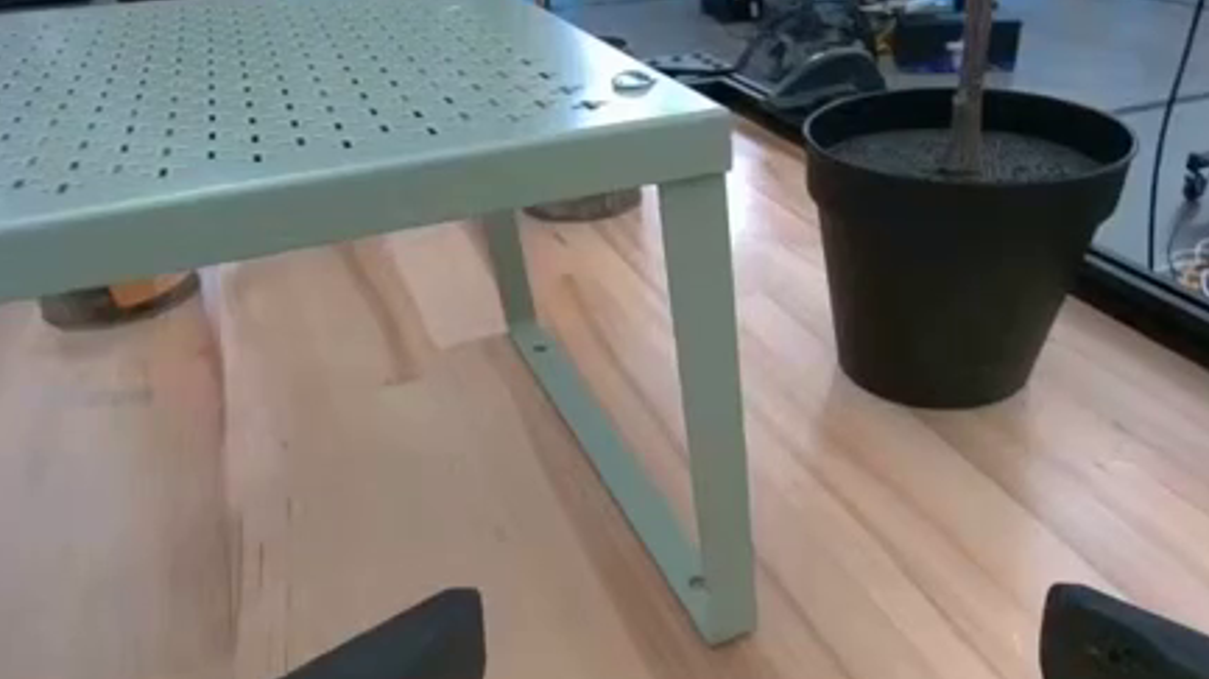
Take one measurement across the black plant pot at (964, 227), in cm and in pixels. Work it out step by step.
Physical size ≈ 9.3 cm
Edges: (825, 248), (1087, 248)
Apparent size = 1087 − 825 = 262 px
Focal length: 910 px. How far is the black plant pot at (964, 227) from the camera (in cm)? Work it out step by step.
Depth = focal length × physical size / apparent size = 910 × 9.3 / 262 = 32.3 cm
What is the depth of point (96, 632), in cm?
28.0
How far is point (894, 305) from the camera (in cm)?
33.5
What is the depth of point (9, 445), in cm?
36.9
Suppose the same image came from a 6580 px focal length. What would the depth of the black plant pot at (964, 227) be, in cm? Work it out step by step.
Depth = focal length × physical size / apparent size = 6580 × 9.3 / 262 = 233.6 cm
